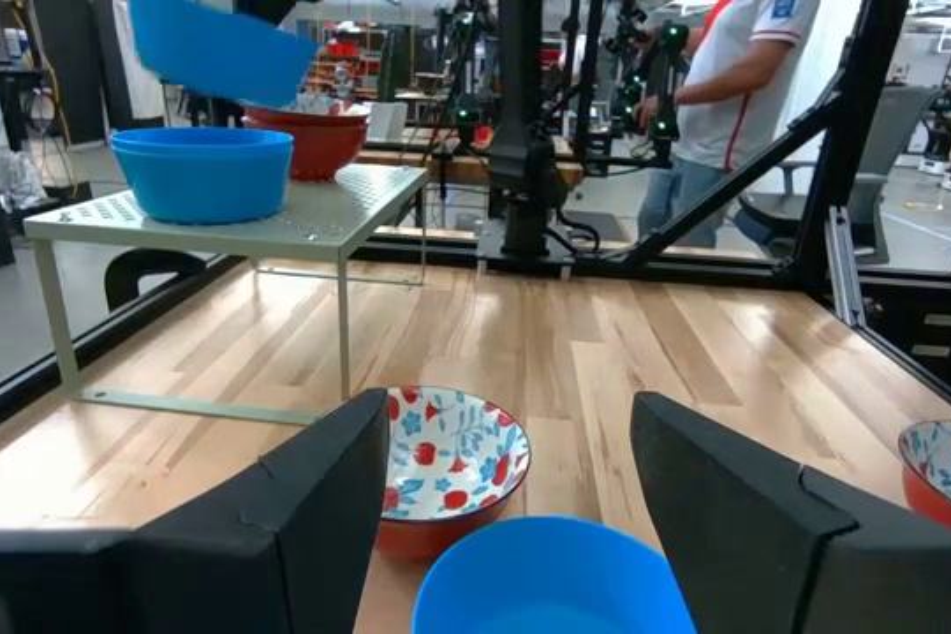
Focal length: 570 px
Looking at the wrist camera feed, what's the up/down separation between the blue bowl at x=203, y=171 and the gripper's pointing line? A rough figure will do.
Up 0.02 meters
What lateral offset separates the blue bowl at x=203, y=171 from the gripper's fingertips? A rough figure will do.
Left 0.18 meters
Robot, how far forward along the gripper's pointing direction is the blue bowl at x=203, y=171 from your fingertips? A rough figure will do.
0.27 meters
